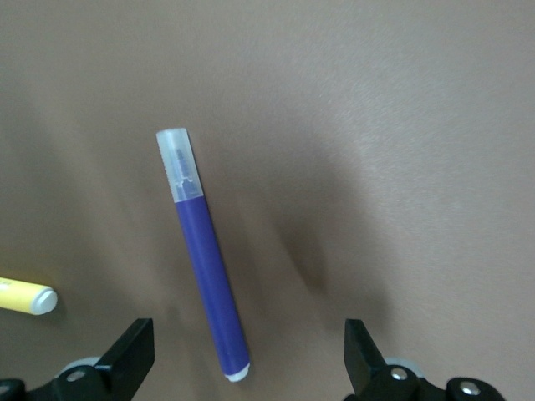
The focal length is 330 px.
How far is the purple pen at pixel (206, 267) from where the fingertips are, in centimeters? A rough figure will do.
Around 4 centimeters, I'd say.
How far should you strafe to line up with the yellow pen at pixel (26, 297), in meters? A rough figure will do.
Something like 0.13 meters to the left.
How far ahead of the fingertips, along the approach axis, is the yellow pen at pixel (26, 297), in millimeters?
I'd say 16 millimeters.
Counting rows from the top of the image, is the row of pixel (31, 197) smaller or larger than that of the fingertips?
The row number is smaller for pixel (31, 197).
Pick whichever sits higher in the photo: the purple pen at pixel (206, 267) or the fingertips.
In the photo, the purple pen at pixel (206, 267) appears higher than the fingertips.
